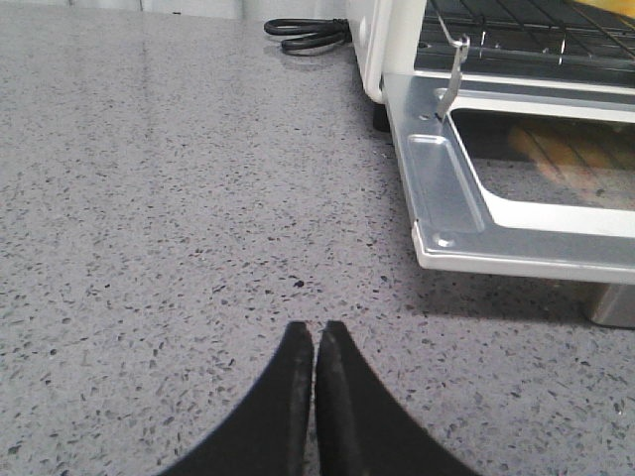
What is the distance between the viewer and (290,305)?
19.4cm

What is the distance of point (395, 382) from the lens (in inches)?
6.59

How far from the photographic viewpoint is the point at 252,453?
0.201 feet

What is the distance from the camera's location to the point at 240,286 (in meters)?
0.201

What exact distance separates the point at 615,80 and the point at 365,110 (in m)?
0.168

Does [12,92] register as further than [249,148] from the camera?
Yes

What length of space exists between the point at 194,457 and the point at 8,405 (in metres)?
0.125

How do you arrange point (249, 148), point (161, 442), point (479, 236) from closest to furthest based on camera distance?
point (161, 442), point (479, 236), point (249, 148)

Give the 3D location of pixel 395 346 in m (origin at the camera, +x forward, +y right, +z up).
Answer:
(0.180, 0.028, -0.048)

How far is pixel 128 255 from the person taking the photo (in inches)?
8.36

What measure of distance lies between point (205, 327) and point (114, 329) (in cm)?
3.2

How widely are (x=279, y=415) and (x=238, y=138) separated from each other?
0.853 ft

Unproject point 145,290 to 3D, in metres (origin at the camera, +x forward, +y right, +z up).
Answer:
(0.195, -0.069, -0.030)

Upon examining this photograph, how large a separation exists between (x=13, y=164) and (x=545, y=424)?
0.919 feet

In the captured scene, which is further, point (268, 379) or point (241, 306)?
point (241, 306)

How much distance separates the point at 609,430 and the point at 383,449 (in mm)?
133

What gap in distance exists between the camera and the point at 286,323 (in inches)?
7.31

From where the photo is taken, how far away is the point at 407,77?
299 millimetres

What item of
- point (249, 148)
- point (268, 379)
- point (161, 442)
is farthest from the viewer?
point (249, 148)

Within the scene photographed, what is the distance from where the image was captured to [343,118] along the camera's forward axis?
0.352m

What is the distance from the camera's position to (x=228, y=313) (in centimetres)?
18.8

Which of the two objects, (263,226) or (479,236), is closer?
(479,236)

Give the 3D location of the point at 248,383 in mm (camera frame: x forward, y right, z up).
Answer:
(163, -23, -56)
